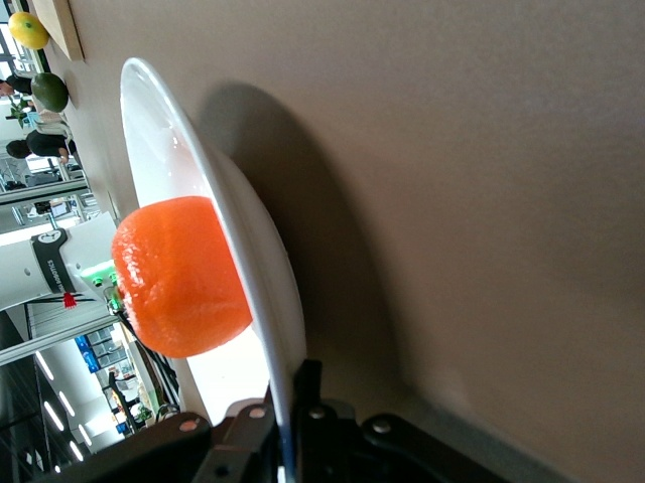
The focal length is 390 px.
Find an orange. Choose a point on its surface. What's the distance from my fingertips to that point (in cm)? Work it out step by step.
Where the fingertips would meet: at (299, 384), depth ≈ 16.4 cm
Orange: at (179, 286), depth ≈ 15.0 cm
Forward = object depth − fingertip depth = 15.0 − 16.4 = -1.4 cm
Right of the fingertips ≈ -4.5 cm
Down from the fingertips ≈ -4.3 cm
Straight-line distance = √(forward² + right² + down²) = √((-1.4)² + (-4.5)² + (-4.3)²) = 6.4 cm
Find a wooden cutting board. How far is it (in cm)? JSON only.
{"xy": [58, 32], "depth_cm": 50.2}
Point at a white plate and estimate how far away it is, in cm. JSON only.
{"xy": [171, 166], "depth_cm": 21.4}
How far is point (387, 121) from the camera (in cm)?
9.9
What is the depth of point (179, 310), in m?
0.15
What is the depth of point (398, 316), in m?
0.12
